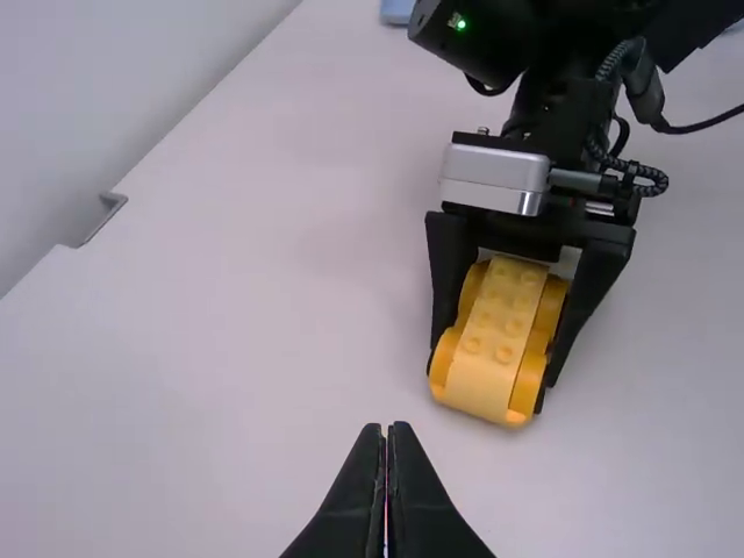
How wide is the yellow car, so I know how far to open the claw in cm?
5.1cm
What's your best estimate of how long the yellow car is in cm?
8.9cm
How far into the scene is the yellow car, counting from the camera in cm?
23.1cm
